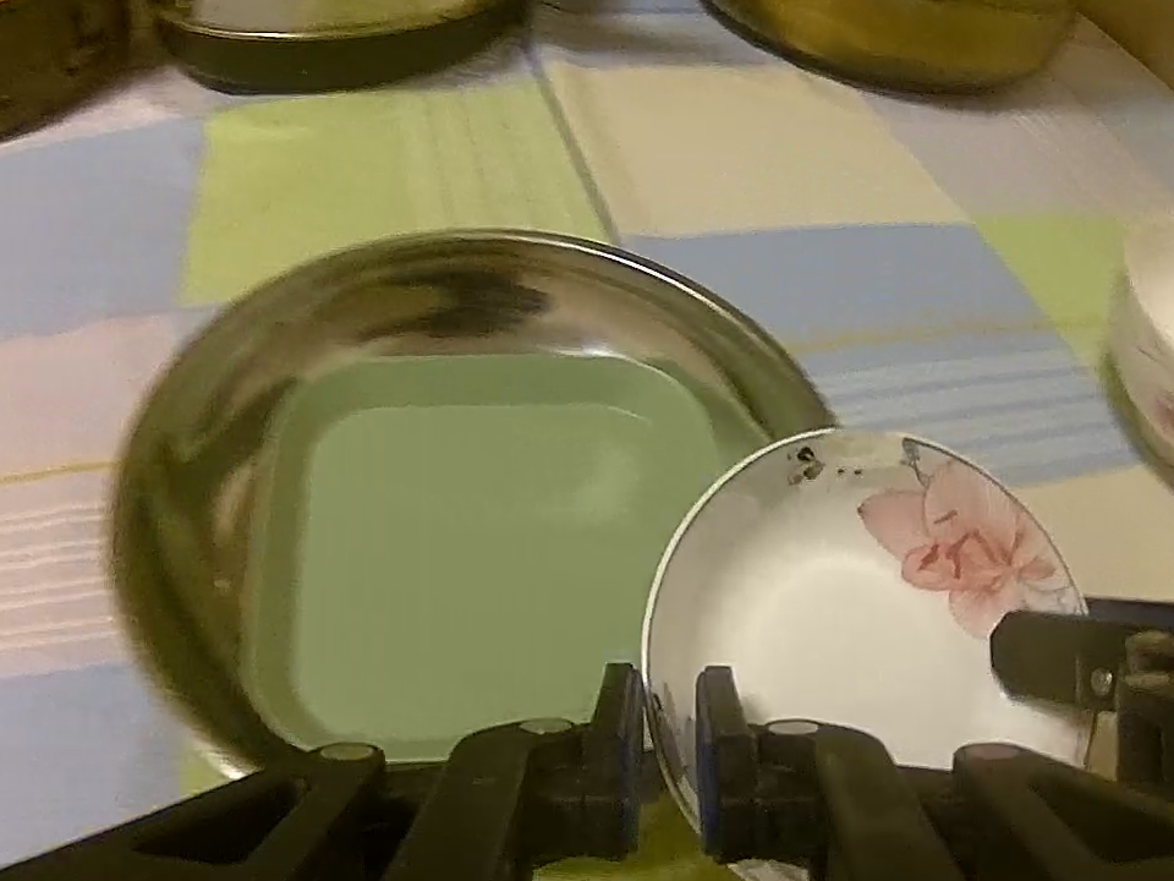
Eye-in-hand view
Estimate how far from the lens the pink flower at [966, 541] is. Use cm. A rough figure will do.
20 centimetres

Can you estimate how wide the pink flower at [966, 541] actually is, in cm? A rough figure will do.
3 centimetres

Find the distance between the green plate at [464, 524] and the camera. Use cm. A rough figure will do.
27 centimetres

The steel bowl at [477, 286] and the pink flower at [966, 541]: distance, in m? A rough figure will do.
0.19 metres

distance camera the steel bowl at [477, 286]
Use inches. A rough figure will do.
12 inches

